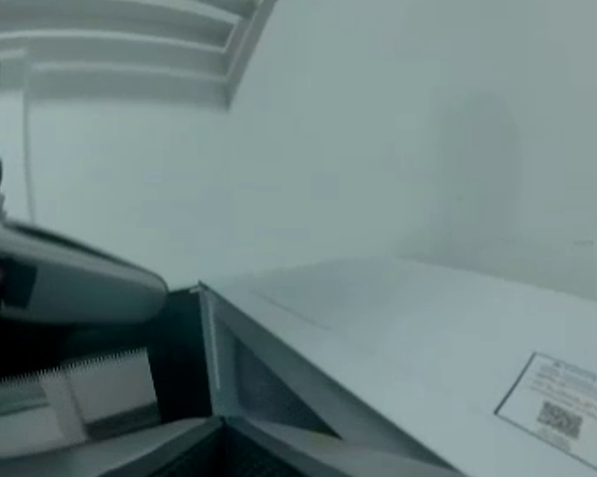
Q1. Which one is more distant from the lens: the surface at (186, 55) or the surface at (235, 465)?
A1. The surface at (186, 55)

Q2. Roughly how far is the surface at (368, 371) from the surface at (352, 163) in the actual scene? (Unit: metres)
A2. 0.806 m

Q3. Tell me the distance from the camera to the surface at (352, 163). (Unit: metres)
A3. 0.851 m

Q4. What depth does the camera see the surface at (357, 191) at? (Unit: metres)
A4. 0.847 m

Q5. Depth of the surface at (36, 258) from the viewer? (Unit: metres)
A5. 0.068 m

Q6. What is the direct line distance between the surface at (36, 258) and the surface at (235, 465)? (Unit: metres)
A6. 0.115 m

